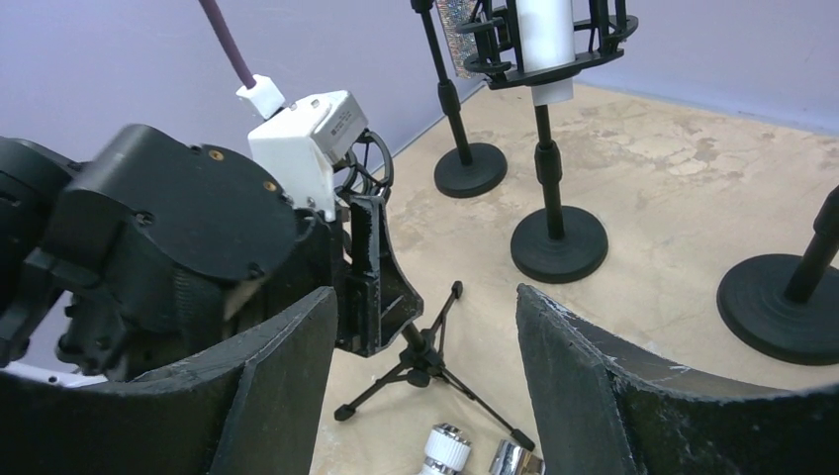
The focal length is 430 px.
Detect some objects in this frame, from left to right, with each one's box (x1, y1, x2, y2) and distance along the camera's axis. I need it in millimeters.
- black tripod: [334, 281, 535, 451]; 394 mm
- black tripod: [411, 0, 508, 198]; 626 mm
- white ribbed connector: [420, 424, 471, 475]; 364 mm
- black round base stand: [434, 142, 508, 199]; 619 mm
- black round base stand: [511, 106, 608, 284]; 492 mm
- white cylinder: [515, 0, 576, 106]; 247 mm
- black round base stand: [717, 187, 839, 365]; 372 mm

